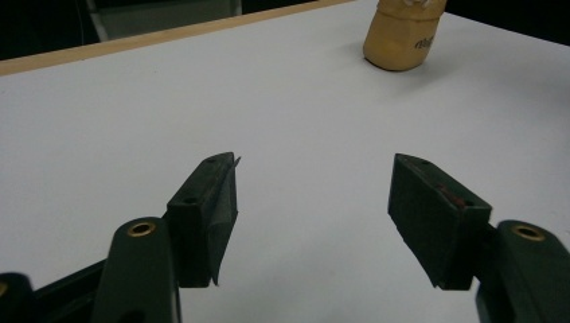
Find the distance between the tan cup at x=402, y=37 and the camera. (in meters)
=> 0.327 meters
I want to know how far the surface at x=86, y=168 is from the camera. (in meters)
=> 0.215 meters
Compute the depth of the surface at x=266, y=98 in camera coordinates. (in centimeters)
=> 29.9 centimeters
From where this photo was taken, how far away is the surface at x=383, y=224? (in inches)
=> 7.6 inches
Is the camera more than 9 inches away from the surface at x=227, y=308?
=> no
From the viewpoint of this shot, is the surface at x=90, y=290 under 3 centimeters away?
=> no
